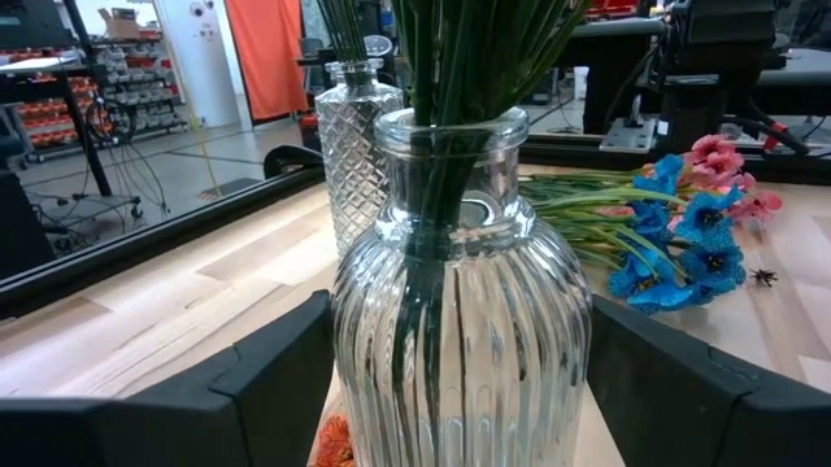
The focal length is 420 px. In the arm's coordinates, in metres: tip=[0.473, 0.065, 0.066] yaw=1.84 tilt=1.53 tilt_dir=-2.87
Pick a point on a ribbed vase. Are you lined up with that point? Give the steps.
Ribbed vase: at (462, 323)
Spot straight below the gripper: below the picture
Gap right in the picture ≈ -0.001 m
Gap up in the picture ≈ -0.026 m (as if seen from straight overhead; perspective puts the point's pixel above the landing spot)
Picture right, in the arm's axes = (cos(yaw), sin(yaw)) = (cos(1.84), sin(1.84)) = (-0.266, 0.964)
Picture up, in the arm's axes = (-sin(yaw), cos(yaw)) = (-0.964, -0.266)
Move = gap right × picture right + gap up × picture up = -0.001 × (-0.266, 0.964) + (-0.026) × (-0.964, -0.266) = (0.025, 0.006) m
New position = tip + move = (0.473, 0.065) + (0.025, 0.006) = (0.498, 0.071) m
Length of the move = √(0.025² + 0.006²) = 0.026 m
Lined up (within 0.02 m)? 0.026 ≥ 0.02, so no
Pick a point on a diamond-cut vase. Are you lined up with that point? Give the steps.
Diamond-cut vase: at (351, 143)
Spot straight below the gripper: below the picture
Gap right in the picture ≈ -0.049 m
Gap up in the picture ≈ 0.150 m
Picture right, in the arm's axes = (cos(yaw), sin(yaw)) = (cos(1.84), sin(1.84)) = (-0.266, 0.964)
Picture up, in the arm's axes = (-sin(yaw), cos(yaw)) = (-0.964, -0.266)
Move = gap right × picture right + gap up × picture up = -0.049 × (-0.266, 0.964) + 0.150 × (-0.964, -0.266) = (-0.132, -0.087) m
New position = tip + move = (0.473, 0.065) + (-0.132, -0.087) = (0.341, -0.022) m
Length of the move = √((-0.132)² + (-0.087)²) = 0.158 m
Lined up (within 0.02 m)? 0.158 ≥ 0.02, so no
